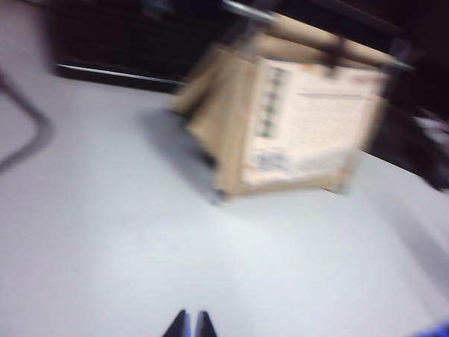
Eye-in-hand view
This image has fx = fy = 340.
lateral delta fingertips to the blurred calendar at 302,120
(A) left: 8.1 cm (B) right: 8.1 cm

(B)

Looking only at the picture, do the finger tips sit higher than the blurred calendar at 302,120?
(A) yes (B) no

(B)

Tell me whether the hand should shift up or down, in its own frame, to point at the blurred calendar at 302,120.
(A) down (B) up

(A)

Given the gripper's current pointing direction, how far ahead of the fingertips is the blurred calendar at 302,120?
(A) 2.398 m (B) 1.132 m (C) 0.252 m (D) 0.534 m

(C)

